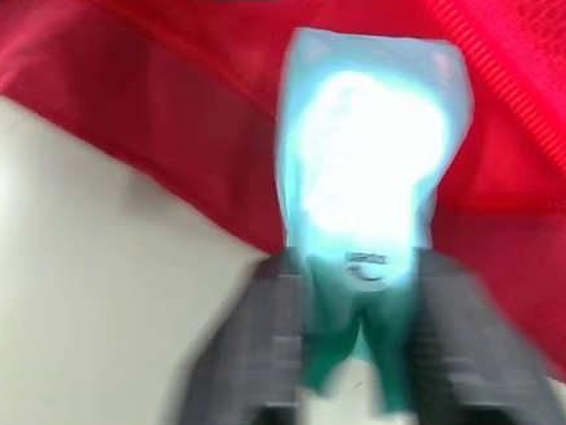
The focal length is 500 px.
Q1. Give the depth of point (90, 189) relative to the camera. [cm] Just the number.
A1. 15

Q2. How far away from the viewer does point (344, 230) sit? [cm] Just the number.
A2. 8

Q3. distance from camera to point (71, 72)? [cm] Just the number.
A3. 17

